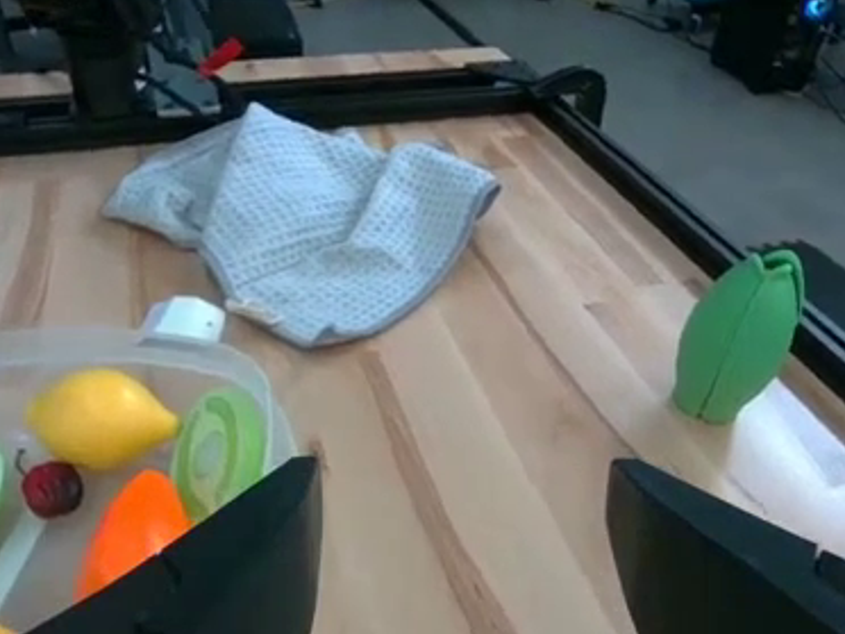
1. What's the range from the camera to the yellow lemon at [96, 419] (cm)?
30.8 cm.
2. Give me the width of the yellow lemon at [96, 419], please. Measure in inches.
It measures about 1.8 in.
